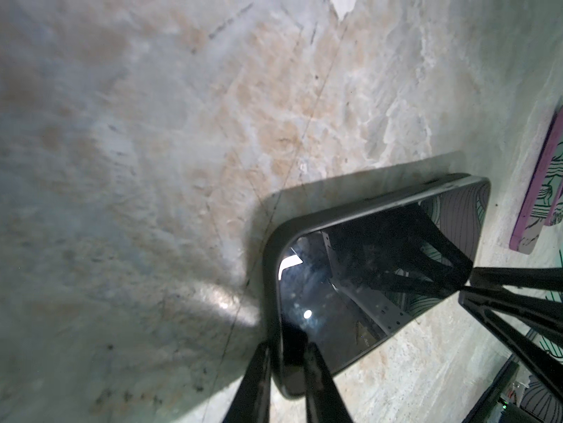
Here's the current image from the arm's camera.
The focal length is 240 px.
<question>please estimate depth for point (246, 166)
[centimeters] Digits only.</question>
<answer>7.7</answer>
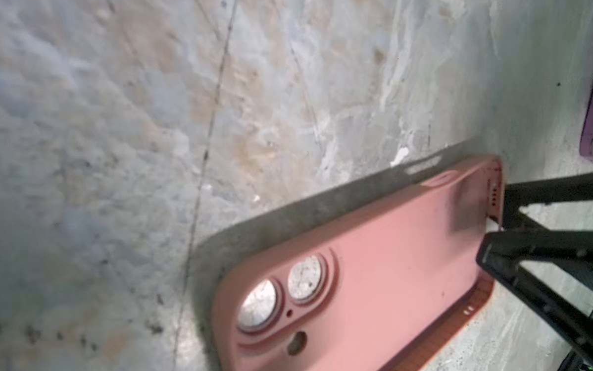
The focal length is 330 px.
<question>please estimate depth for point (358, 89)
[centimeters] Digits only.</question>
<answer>10.7</answer>
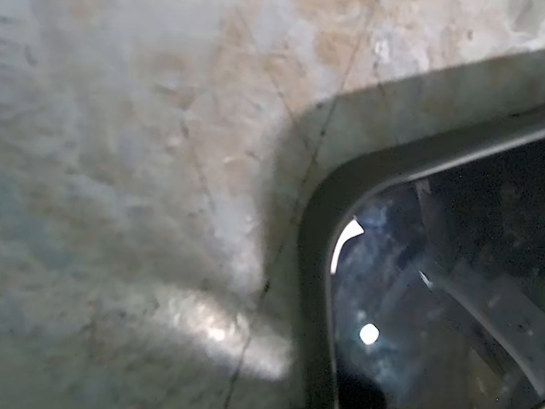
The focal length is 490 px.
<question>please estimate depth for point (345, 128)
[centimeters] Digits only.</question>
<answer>8.6</answer>
